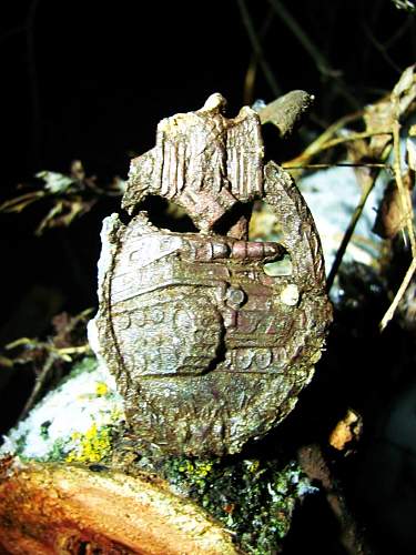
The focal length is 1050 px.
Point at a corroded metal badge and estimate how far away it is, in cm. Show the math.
Position in the image: (209, 291)
Endpoints: (205, 454), (215, 94)
Span in pixels = sqrt((215 - 205)^2 + (454 - 94)^2) = 360 px
Actual span ≈ 5.8 cm
Depth = focal length * actual span / span in pixels = 1050 * 5.8 / 360 = 16.9 cm
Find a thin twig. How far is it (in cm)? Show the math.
Position in the image: (348, 234)
Endpoints: (327, 290), (374, 178)
Span in pixels = sqrt((374 - 327)^2 + (290 - 178)^2) = 121 px
Actual span ≈ 2.5 cm
Depth = focal length * actual span / span in pixels = 1050 * 2.5 / 121 = 21.7 cm
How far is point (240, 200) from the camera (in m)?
0.173
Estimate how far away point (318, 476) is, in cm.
18.2
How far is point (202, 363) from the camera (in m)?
0.168
